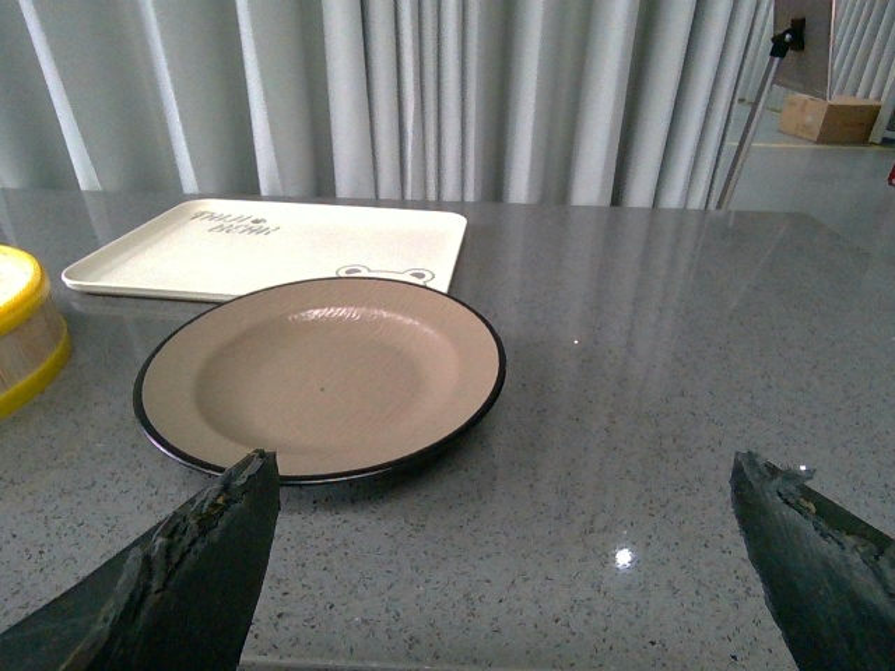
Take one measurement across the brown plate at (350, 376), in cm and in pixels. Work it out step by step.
Physical size ≈ 21.4 cm
Opposite edges: (135, 395), (504, 366)
Apparent size = sqrt((504 - 135)^2 + (395 - 366)^2) = 370 px
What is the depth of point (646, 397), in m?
0.400
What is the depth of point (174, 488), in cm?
31.6
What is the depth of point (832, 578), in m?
0.076
